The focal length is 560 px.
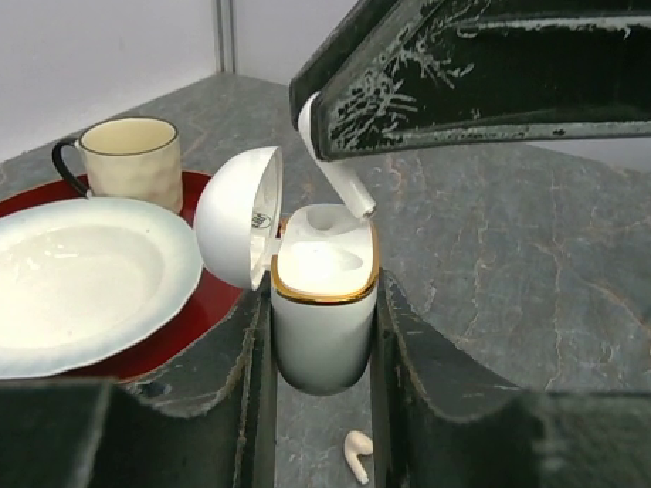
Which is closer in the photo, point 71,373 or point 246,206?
point 246,206

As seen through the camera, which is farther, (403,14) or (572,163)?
(572,163)

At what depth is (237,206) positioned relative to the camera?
0.362ft

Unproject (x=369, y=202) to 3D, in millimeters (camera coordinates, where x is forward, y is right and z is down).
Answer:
(126, 10, -10)

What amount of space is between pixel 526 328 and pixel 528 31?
383 millimetres

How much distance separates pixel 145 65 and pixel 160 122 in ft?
1.153

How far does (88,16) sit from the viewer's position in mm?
727

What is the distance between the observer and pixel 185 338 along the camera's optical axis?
42.9 centimetres

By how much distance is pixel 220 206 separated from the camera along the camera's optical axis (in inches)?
4.36

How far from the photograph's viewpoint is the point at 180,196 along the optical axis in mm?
563

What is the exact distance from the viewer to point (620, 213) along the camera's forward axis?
0.610m

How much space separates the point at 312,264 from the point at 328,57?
49 millimetres

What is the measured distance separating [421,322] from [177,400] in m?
0.054

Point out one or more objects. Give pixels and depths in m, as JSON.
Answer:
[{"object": "charging case", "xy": [324, 324], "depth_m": 0.109}]

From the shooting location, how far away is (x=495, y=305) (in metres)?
0.476

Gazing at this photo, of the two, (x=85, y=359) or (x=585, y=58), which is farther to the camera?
(x=85, y=359)

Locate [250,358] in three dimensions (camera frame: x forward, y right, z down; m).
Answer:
(0.092, -0.012, 0.019)

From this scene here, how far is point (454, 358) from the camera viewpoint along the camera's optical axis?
0.303 feet
